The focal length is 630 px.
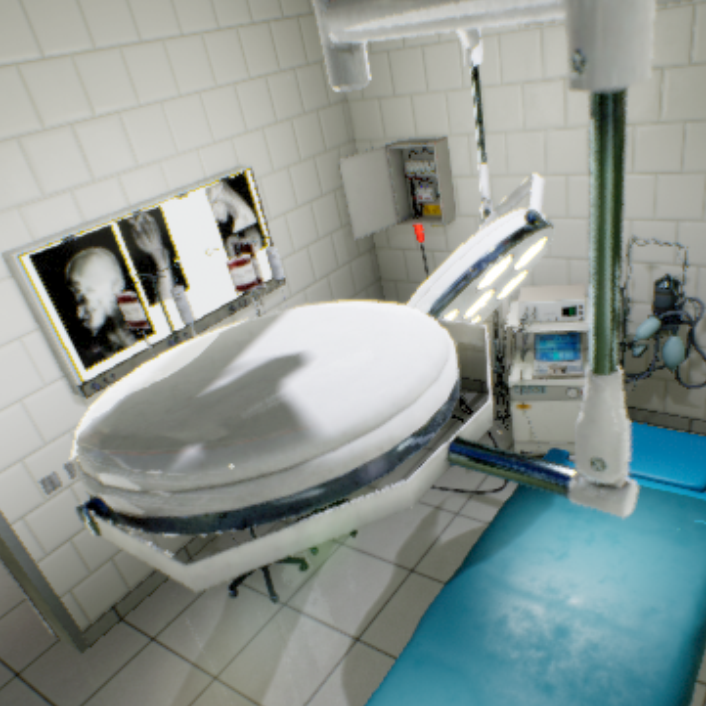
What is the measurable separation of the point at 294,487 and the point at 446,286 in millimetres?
994

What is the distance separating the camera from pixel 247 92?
3.75 metres

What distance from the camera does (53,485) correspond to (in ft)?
10.1

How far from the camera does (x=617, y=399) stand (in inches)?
24.2

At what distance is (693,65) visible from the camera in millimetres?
3061

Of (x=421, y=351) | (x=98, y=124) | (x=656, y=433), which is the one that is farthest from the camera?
(x=98, y=124)

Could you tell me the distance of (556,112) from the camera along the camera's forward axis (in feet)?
11.7

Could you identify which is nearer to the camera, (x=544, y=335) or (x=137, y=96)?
(x=137, y=96)

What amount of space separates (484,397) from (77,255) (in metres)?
2.92

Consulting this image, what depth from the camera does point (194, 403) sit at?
91 centimetres

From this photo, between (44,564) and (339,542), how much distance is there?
1.52m

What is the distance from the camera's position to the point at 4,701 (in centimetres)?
310

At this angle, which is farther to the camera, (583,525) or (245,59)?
(245,59)

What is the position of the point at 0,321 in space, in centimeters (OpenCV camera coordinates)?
(-150, -11, 286)

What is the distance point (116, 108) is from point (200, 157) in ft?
1.61

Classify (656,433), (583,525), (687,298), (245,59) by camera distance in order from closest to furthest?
(583,525) → (656,433) → (687,298) → (245,59)

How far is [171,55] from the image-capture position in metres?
3.36

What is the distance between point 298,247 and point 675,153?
88.7 inches

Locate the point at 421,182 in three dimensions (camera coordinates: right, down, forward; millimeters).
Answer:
(475, -1098, 4289)

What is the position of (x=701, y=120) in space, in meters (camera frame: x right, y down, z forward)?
(1.74, -1.14, 3.13)

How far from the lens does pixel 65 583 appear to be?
3.18 metres

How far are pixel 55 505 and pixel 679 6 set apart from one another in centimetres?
379
